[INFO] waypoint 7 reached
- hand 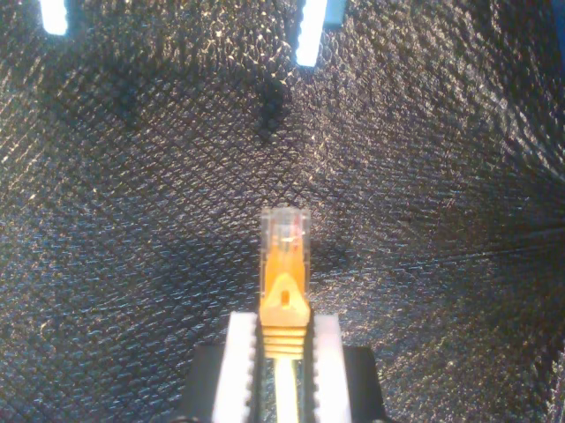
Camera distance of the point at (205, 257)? ~38.5 centimeters
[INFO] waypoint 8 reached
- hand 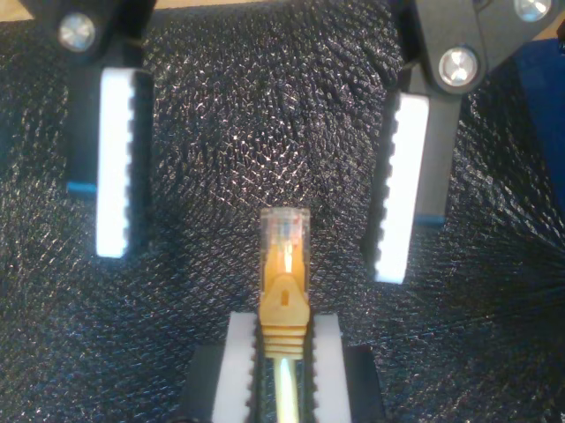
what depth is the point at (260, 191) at ~46.6 centimeters
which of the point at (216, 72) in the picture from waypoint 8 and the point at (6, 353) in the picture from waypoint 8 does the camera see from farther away the point at (216, 72) in the picture from waypoint 8
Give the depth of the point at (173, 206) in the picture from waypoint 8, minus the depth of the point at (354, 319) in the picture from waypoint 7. 7.7 centimeters
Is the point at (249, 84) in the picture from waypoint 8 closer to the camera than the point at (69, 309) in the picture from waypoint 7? nope
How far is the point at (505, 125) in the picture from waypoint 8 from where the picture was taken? ~49.5 centimeters
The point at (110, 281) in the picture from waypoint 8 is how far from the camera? ~43.7 centimeters
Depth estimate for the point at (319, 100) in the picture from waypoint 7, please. ~41.4 centimeters
